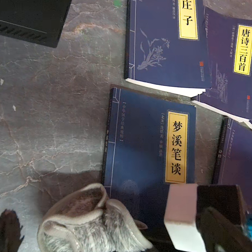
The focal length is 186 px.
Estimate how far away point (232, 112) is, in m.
0.335
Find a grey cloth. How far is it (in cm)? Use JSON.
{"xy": [89, 224], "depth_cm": 17.2}
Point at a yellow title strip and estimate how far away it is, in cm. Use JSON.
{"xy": [177, 147], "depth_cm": 27.3}
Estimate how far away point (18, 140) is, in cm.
19.6
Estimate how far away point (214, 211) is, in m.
0.089
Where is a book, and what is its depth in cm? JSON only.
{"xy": [149, 149], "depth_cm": 25.4}
